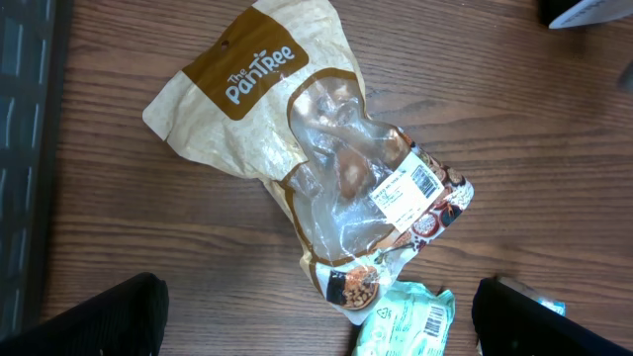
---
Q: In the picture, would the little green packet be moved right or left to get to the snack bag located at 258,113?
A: Left
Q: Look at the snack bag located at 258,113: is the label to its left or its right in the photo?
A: Right
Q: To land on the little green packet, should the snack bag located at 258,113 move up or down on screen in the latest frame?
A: Down
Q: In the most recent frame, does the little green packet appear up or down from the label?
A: Down
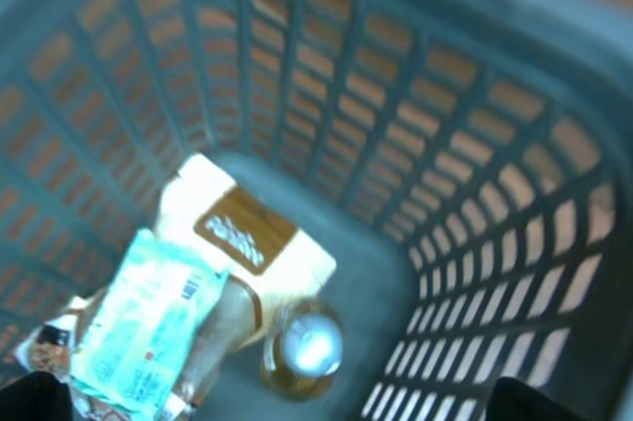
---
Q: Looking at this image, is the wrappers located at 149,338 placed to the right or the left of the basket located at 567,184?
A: Left
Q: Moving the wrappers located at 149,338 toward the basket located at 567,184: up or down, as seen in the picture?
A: Up
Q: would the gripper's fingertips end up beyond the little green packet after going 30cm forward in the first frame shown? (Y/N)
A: Y
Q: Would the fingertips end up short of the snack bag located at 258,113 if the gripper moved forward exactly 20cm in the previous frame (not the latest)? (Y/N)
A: N
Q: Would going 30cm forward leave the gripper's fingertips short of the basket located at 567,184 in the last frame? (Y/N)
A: N
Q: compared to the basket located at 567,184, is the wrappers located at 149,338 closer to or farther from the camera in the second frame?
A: Farther
